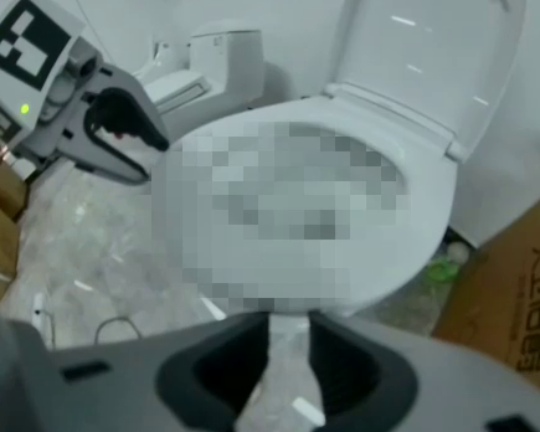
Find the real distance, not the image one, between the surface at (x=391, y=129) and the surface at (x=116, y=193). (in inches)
53.5 in

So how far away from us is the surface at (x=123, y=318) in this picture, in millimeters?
578 mm

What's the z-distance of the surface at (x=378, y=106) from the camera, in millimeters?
356 mm

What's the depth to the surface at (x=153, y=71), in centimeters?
74.7 cm

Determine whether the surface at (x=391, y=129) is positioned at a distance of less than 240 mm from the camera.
No

